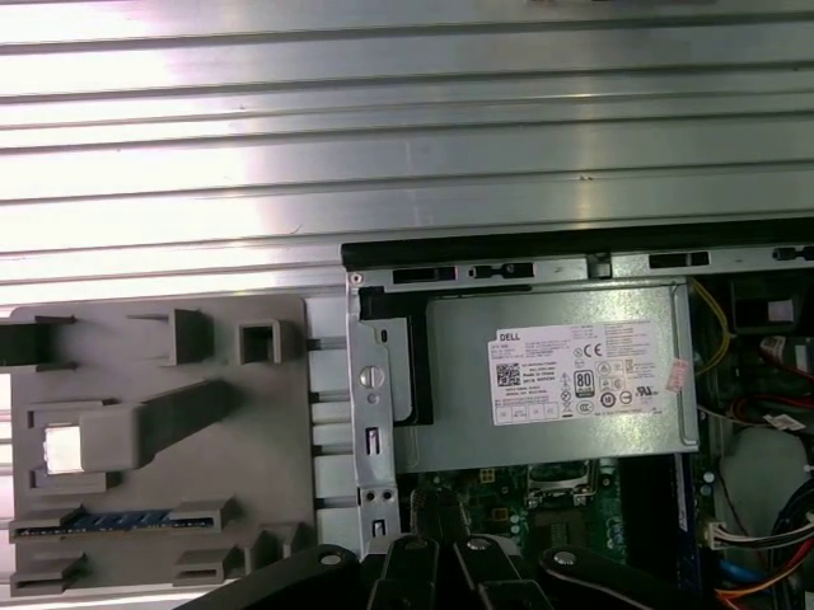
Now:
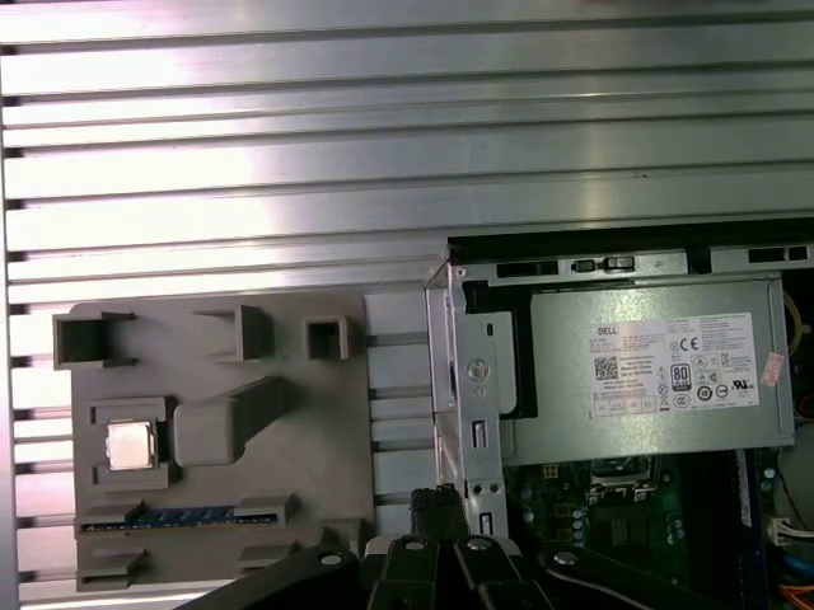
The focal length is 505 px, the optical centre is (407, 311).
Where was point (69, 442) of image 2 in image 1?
[9, 446]
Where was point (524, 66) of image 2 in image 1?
[468, 69]
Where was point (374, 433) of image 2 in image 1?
[315, 437]
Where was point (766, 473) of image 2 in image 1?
[705, 477]
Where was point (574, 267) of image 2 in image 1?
[471, 273]
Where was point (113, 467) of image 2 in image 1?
[51, 470]
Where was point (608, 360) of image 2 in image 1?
[510, 366]
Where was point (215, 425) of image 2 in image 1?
[120, 430]
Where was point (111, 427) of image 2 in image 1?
[48, 431]
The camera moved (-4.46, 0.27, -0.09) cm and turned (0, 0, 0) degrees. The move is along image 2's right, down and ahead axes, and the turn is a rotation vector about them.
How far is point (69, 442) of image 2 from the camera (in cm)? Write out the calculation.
Match in image 1: (9, 446)
Lens distortion: small
With the camera's turn undone = (9, 446) rotated by (0, 0, 0) degrees = (9, 446)
Disparity in x = 9 - 69 = -60 px
Pixels from centre = 9 - 407 = -398 px
Depth = (focal length * move right - pixels from centre * move ahead) / disparity = (505 * (-4.46) - (-398) * (-0.09)) / (-60) = (-2252.3 - 35.82) / (-60) = -2288.12 / (-60) = 38.1 cm
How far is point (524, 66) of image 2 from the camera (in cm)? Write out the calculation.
Match in image 1: (468, 69)
Lens distortion: small
With the camera's turn undone = (468, 69) rotated by (0, 0, 0) degrees = (468, 69)
Disparity in x = 468 - 524 = -56 px
Pixels from centre = 468 - 407 = 61 px
Depth = (focal length * move right - pixels from centre * move ahead) / disparity = (505 * (-4.46) - 61 * (-0.09)) / (-56) = (-2252.3 - (-5.49)) / (-56) = -2246.81 / (-56) = 40.1 cm
